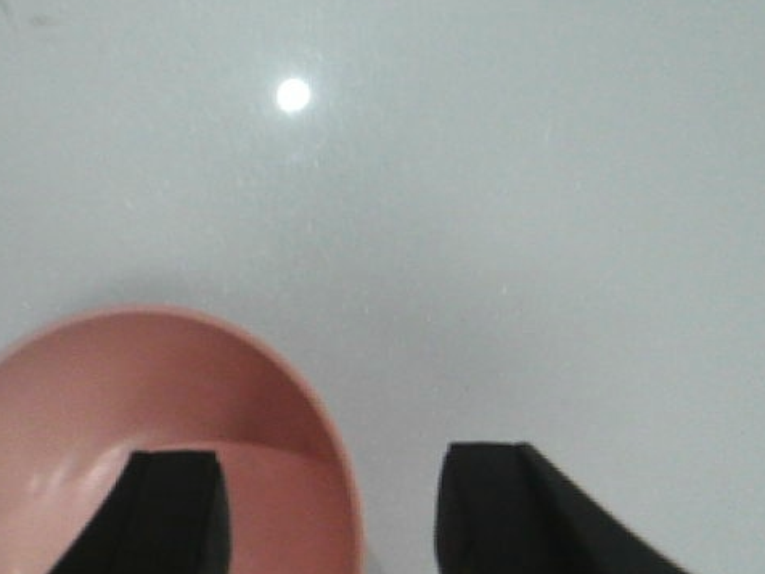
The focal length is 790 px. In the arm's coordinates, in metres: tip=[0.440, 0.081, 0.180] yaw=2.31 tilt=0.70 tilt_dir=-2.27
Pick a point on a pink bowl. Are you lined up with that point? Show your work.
Pink bowl: at (21, 460)
Spot straight below the gripper: (385, 540)
Error right in the picture ≈ -0.110 m
Error up in the picture ≈ 0.026 m
Picture right, in the arm's axes = (cos(yaw), sin(yaw)) = (cos(2.31), sin(2.31)) = (-0.674, 0.739)
Picture up, in the arm's axes = (-sin(yaw), cos(yaw)) = (-0.739, -0.674)
Move = error right · picture right + error up · picture up = -0.110 · (-0.674, 0.739) + 0.026 · (-0.739, -0.674) = (0.055, -0.099) m
Target = tip + move = (0.440, 0.081) + (0.055, -0.099) = (0.495, -0.018) m
Length of the move = √(0.055² + (-0.099)²) = 0.113 m
Lined up (within 0.02 m)? 0.113 ≥ 0.02, so no
